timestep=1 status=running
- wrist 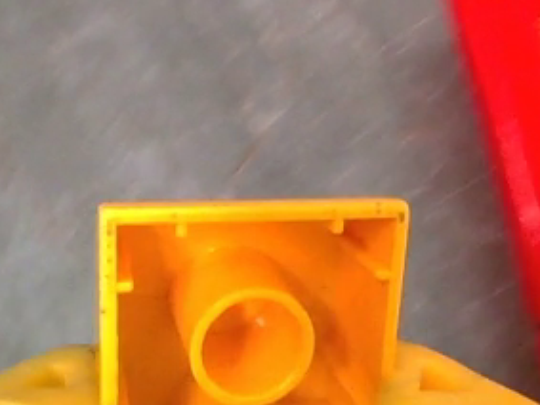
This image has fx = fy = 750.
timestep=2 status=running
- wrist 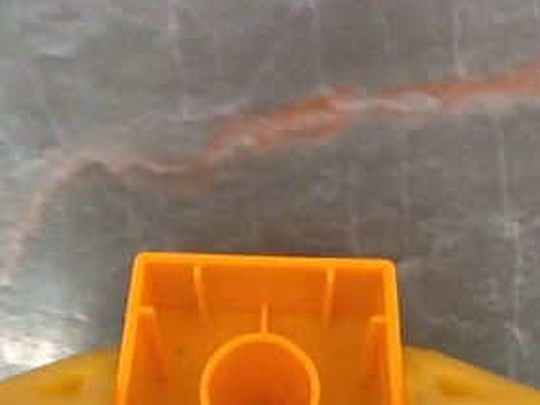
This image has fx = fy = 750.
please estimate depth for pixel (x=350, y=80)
About 4.0 inches
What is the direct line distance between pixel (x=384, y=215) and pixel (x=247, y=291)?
About 0.9 inches
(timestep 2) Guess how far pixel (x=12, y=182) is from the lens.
About 4.2 inches
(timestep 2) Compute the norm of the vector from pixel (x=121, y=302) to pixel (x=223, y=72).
About 1.4 inches
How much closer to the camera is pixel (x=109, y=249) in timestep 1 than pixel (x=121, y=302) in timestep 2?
1.2 inches
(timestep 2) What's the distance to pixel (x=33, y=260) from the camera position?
About 4.3 inches
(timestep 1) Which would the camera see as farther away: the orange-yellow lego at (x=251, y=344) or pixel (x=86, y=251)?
Pixel (x=86, y=251)
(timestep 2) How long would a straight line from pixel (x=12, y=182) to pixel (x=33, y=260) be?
About 0.5 inches
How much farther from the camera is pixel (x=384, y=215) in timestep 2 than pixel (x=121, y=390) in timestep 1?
1.0 inches
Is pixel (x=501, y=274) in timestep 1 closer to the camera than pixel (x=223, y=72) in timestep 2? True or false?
False
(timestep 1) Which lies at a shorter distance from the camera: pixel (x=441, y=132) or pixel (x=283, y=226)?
Pixel (x=283, y=226)
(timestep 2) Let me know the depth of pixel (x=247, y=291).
About 3.7 inches
